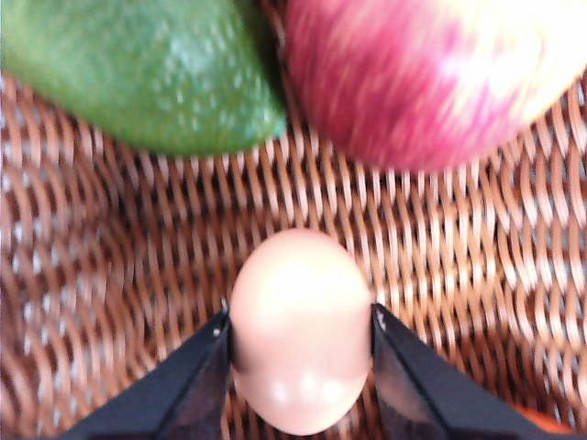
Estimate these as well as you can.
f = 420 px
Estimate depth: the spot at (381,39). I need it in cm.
7.6cm
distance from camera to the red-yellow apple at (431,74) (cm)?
7.7cm
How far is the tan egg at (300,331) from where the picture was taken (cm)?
10.7cm
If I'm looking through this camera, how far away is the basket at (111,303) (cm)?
13.3cm
